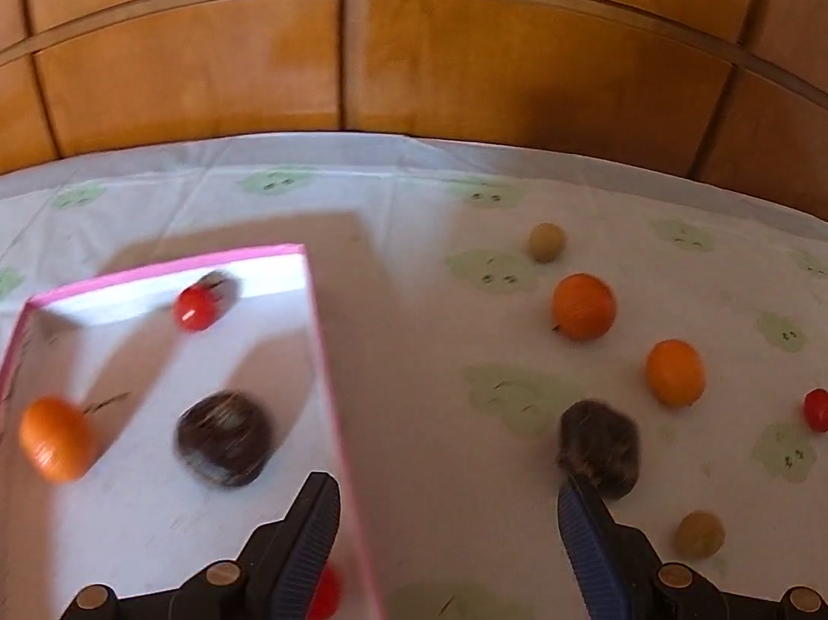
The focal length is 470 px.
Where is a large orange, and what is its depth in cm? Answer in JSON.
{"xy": [584, 303], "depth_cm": 25.4}
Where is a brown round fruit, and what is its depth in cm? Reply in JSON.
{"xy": [698, 537], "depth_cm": 18.2}
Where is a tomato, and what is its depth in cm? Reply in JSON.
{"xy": [325, 602], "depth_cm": 14.8}
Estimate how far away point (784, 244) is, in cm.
39.8
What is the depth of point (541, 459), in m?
0.220
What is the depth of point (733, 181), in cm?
45.7
